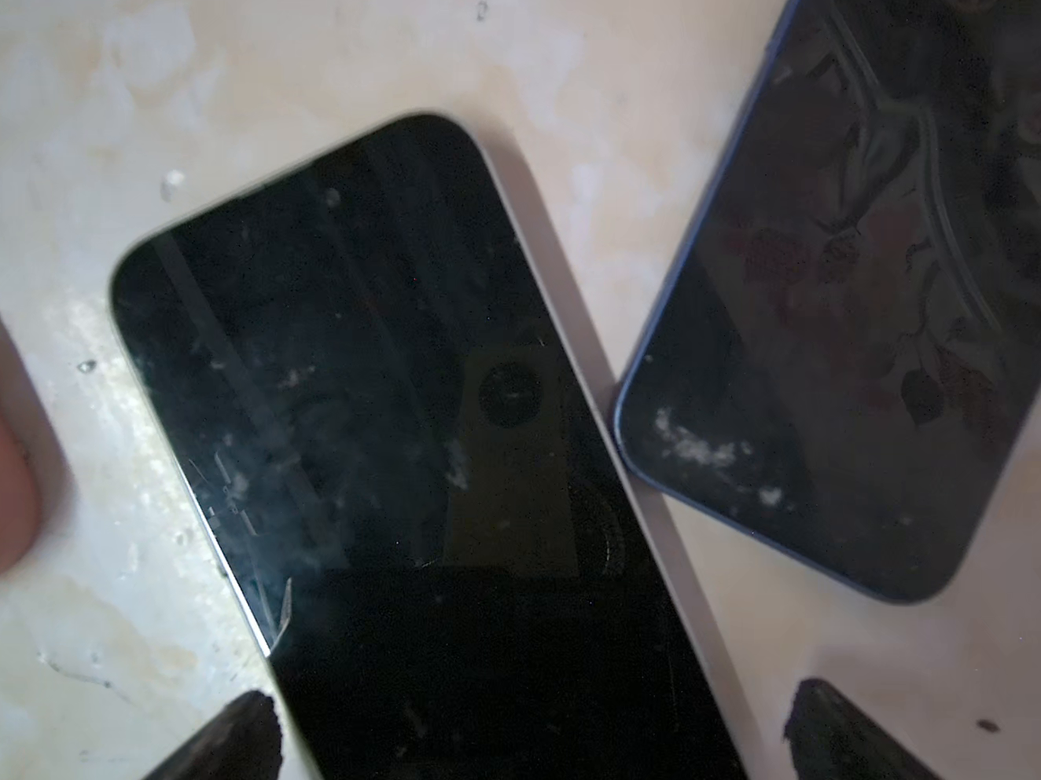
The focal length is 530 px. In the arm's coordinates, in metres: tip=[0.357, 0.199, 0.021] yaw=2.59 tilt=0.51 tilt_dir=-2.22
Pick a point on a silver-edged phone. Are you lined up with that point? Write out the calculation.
Silver-edged phone: at (421, 488)
Going straight down, the gripper lands at: (524, 704)
Offset right in the image ≈ -0.019 m
Offset up in the image ≈ 0.037 m
Image right, in the arm's axes = (cos(yaw), sin(yaw)) = (cos(2.59), sin(2.59)) = (-0.852, 0.524)
Image up, in the arm's axes = (-sin(yaw), cos(yaw)) = (-0.524, -0.852)
Move = offset right · image right + offset up · image up = -0.019 · (-0.852, 0.524) + 0.037 · (-0.524, -0.852) = (-0.003, -0.041) m
Target = tip + move = (0.357, 0.199) + (-0.003, -0.041) = (0.354, 0.158) m
Length of the move = √((-0.003)² + (-0.041)²) = 0.041 m
Lined up (within 0.02 m)? 0.041 ≥ 0.02, so no
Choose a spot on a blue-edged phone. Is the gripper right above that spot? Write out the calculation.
Blue-edged phone: at (902, 291)
Going straight down, the gripper lands at: (524, 704)
Offset right in the image ≈ 0.072 m
Offset up in the image ≈ 0.072 m
Image right, in the arm's axes = (cos(yaw), sin(yaw)) = (cos(2.59), sin(2.59)) = (-0.852, 0.524)
Image up, in the arm's axes = (-sin(yaw), cos(yaw)) = (-0.524, -0.852)
Move = offset right · image right + offset up · image up = 0.072 · (-0.852, 0.524) + 0.072 · (-0.524, -0.852) = (-0.099, -0.024) m
Target = tip + move = (0.357, 0.199) + (-0.099, -0.024) = (0.258, 0.175) m
Length of the move = √((-0.099)² + (-0.024)²) = 0.102 m
Lined up (within 0.02 m)? 0.102 ≥ 0.02, so no
